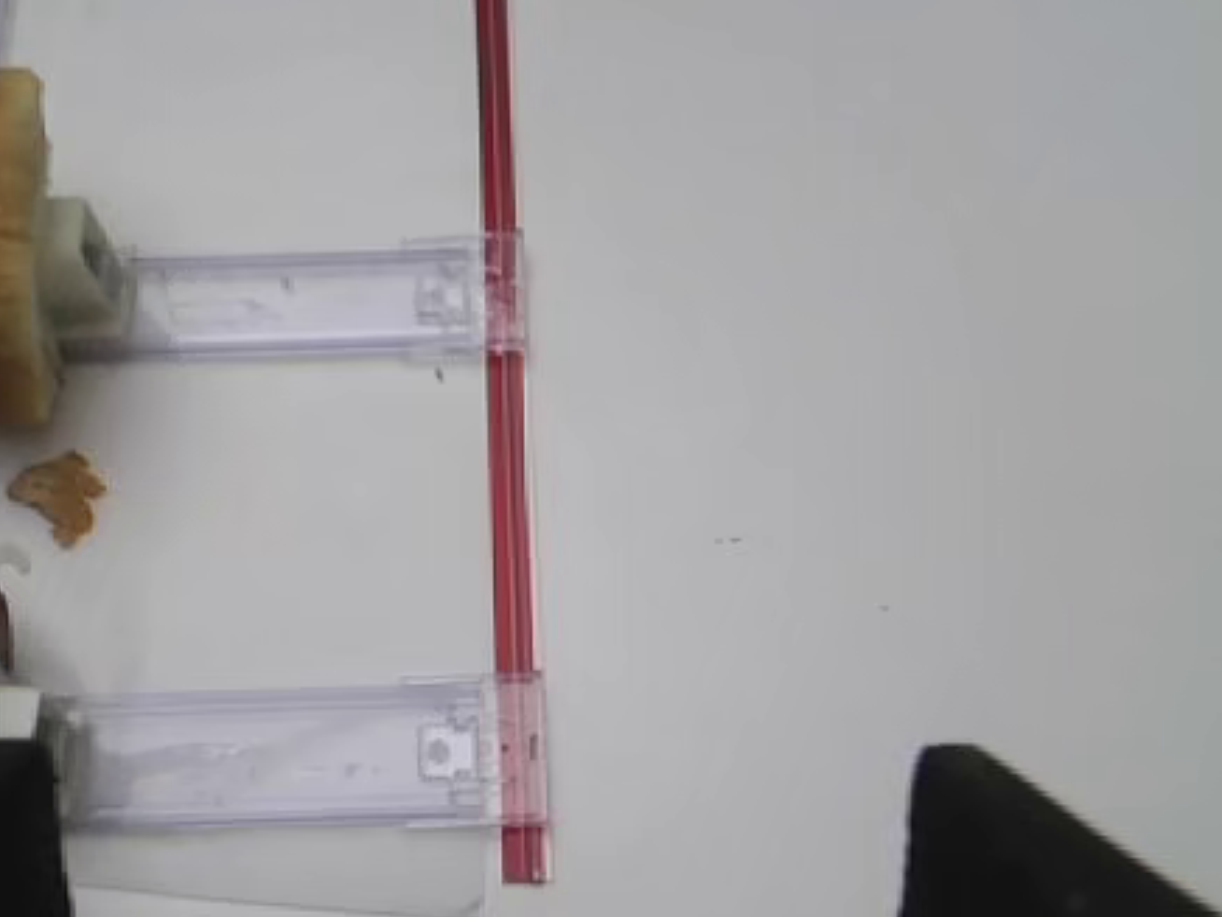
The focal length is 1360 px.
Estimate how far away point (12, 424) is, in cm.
36.6
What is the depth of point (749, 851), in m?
0.336
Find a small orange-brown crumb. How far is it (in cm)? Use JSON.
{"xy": [60, 486], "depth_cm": 37.9}
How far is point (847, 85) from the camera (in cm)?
43.2
